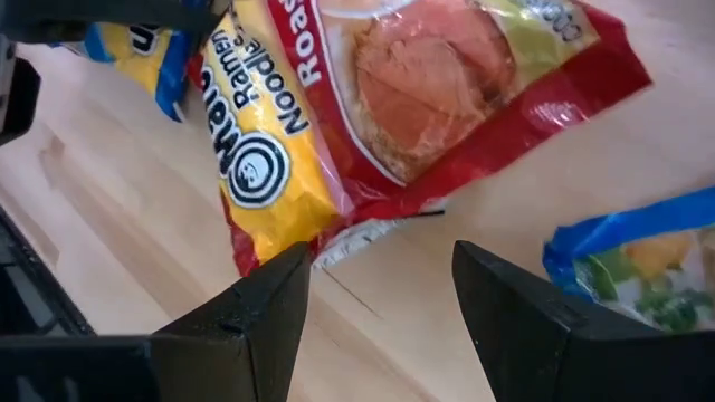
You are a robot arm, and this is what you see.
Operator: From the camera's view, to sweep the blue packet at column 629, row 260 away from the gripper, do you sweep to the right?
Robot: Yes.
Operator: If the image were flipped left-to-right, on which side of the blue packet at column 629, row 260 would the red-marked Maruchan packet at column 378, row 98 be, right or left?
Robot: Right.
